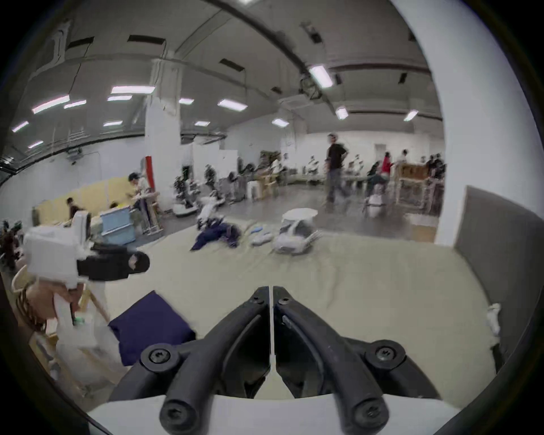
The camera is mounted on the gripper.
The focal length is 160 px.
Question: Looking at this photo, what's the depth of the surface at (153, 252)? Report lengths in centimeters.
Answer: 81.2 cm.

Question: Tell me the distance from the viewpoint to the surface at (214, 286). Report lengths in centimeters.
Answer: It's 54.8 cm away.

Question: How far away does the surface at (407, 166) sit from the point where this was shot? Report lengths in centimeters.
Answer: Maybe 277.8 cm.

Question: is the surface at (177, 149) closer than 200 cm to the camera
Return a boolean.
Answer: False

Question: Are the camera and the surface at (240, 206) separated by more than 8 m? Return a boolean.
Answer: False

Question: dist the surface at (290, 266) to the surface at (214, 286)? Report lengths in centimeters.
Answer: Roughly 31.7 cm.

